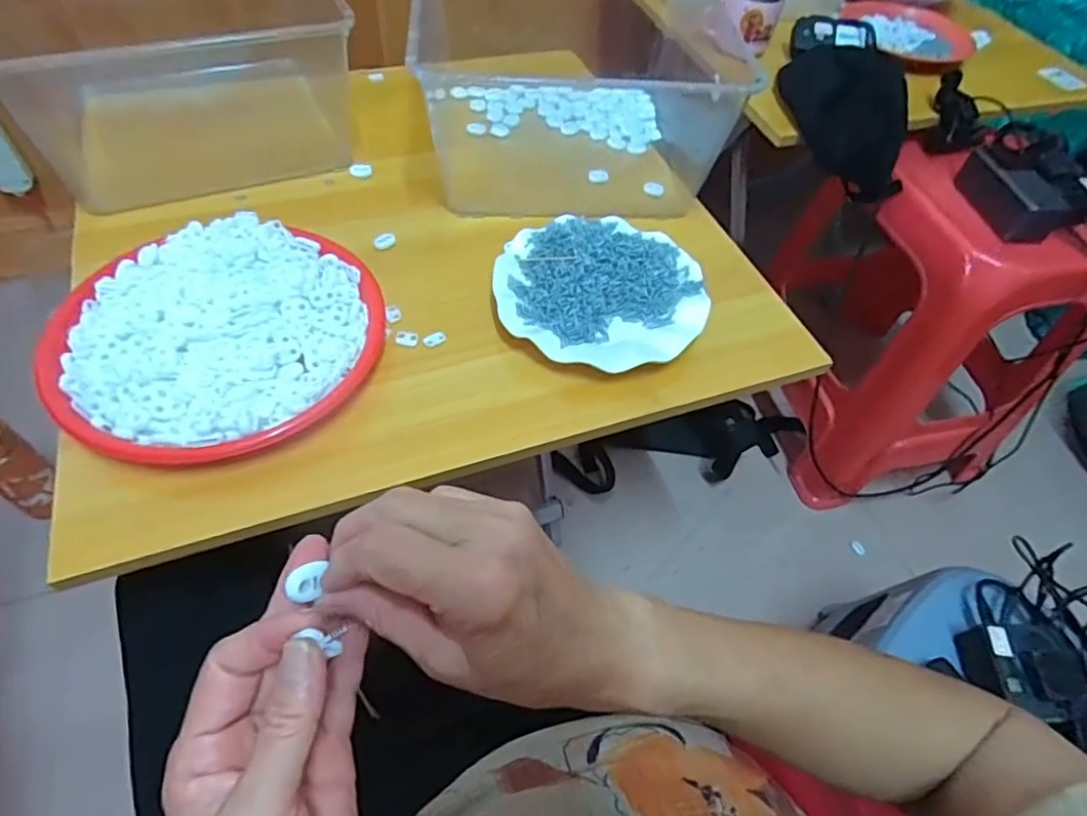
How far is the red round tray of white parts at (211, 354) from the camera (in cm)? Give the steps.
Edges: (37, 343), (385, 343)
Real size ≈ 27.2 cm
Size in pixels = 385 - 37 = 348 px
Focal length ≈ 610 px
Distance = focal length × real size / size in pixels = 610 × 27.2 / 348 = 47.7 cm
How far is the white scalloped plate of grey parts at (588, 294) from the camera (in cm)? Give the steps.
Edges: (493, 296), (710, 298)
Real size ≈ 19.5 cm
Size in pixels = √((710 - 493)² + (298 - 296)²) = 217 px
Distance = focal length × real size / size in pixels = 610 × 19.5 / 217 = 54.8 cm
